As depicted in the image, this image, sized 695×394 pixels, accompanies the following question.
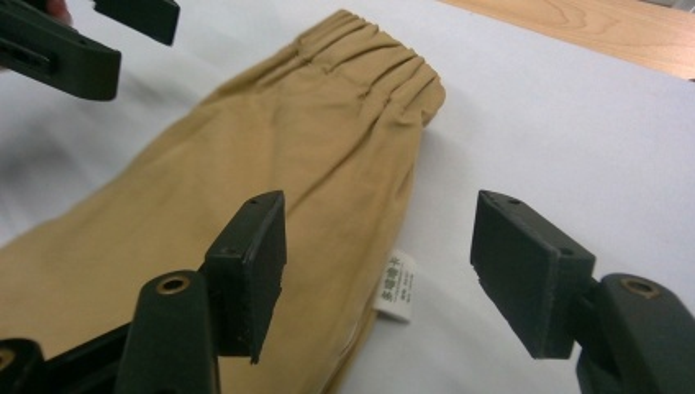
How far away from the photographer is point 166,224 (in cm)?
16.7

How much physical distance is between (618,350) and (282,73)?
0.178m

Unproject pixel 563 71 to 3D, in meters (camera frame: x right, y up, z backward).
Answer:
(0.123, 0.071, -0.202)

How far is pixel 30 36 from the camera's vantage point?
138 millimetres

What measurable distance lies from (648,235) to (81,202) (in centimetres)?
26.4

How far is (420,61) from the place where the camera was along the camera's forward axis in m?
0.170

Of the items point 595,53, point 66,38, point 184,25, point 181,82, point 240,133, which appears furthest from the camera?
point 184,25

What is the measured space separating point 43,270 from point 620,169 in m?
0.268

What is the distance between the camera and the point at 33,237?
17.2cm

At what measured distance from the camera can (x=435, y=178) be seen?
0.577 ft

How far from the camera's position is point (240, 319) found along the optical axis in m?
0.063

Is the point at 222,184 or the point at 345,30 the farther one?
the point at 345,30

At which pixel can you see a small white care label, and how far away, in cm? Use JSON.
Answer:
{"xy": [399, 288], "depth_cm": 14.6}

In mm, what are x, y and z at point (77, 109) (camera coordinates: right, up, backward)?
(-192, 62, -252)

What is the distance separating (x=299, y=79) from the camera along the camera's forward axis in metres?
0.180

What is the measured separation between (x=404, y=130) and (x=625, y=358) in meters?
0.114

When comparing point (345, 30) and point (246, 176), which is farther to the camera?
point (345, 30)

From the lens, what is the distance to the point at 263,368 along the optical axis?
0.103m
